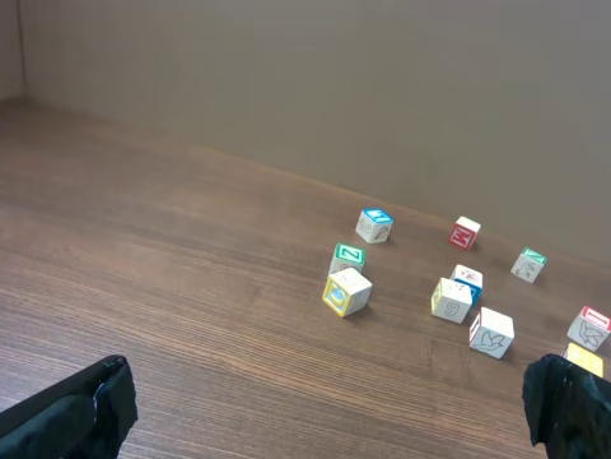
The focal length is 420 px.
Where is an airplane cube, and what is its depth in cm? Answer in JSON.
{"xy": [493, 325], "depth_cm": 37.4}
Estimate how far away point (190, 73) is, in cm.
58.5
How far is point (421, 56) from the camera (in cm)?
53.5
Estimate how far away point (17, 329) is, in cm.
27.9
